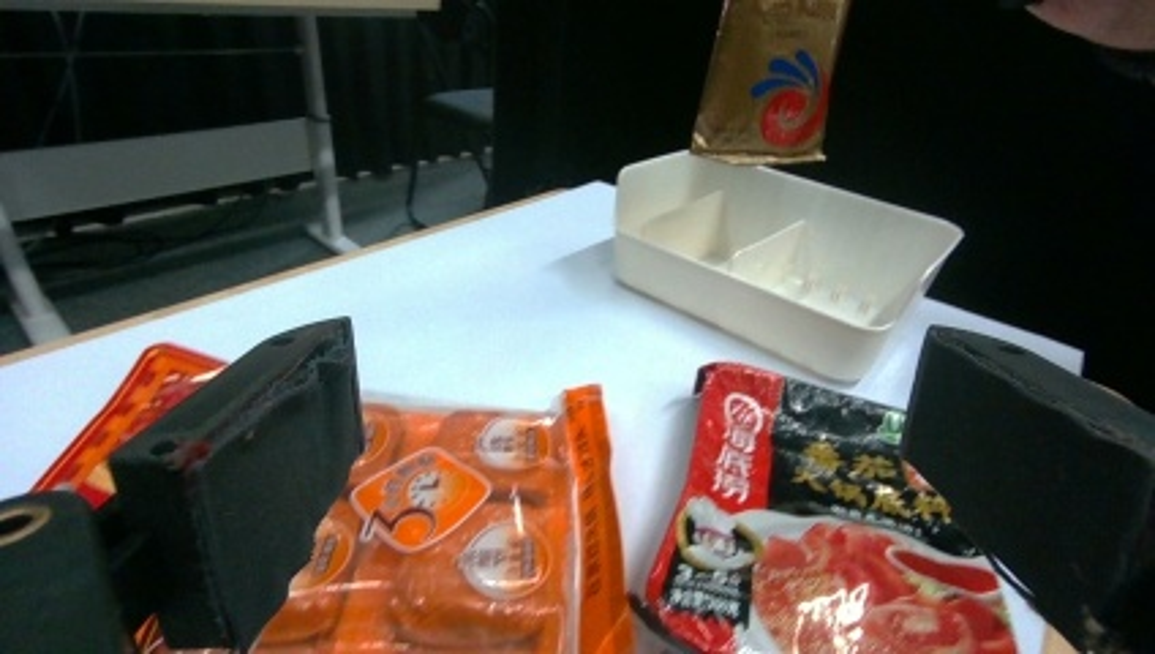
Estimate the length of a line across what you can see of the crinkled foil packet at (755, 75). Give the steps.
Physical size ≈ 8.3 cm
Endpoints: (709, 68), (830, 88)
Apparent size = √((830 − 709)² + (88 − 68)²) = 123 px
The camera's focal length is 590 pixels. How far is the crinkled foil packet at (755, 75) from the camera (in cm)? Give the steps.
Depth = focal length × physical size ÷ apparent size = 590 × 8.3 ÷ 123 = 39.8 cm
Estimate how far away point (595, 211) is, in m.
0.644
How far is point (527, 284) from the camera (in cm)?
48.5
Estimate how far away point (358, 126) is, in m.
2.291
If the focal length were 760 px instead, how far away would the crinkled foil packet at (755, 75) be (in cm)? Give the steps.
Depth = focal length × physical size ÷ apparent size = 760 × 8.3 ÷ 123 = 51.3 cm
